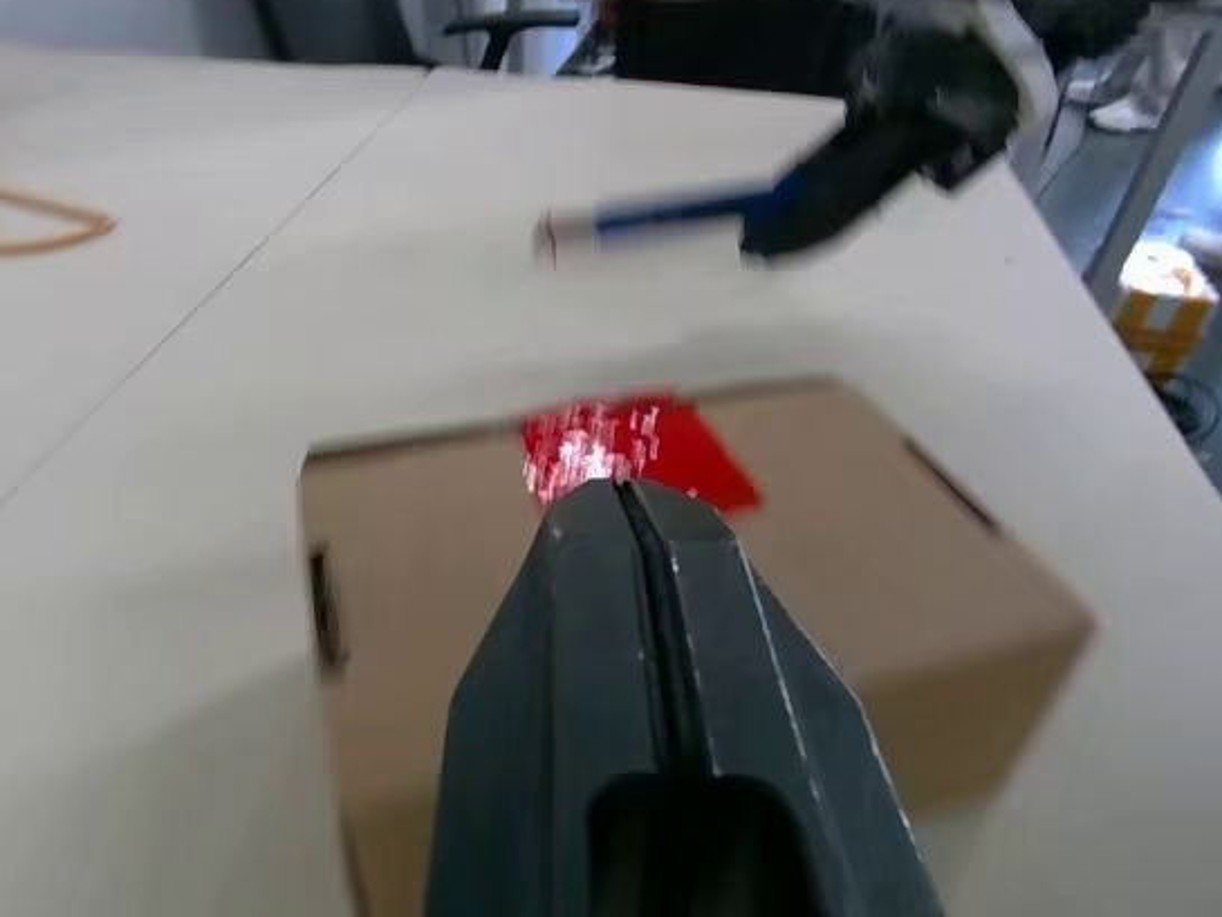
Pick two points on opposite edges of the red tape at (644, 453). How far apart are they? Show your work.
Physical size ≈ 5.3 cm
Edge pixels: (522, 447), (737, 458)
Size in pixels = sqrt((737 - 522)^2 + (458 - 447)^2) = 215 px
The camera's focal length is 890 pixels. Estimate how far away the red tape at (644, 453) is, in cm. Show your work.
Depth = focal length * physical size / size in pixels = 890 * 5.3 / 215 = 21.9 cm
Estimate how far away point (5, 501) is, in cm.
30.5
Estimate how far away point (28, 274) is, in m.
0.439
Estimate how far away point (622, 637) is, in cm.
6.4
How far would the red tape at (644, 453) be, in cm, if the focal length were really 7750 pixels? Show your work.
Depth = focal length * physical size / size in pixels = 7750 * 5.3 / 215 = 191.0 cm
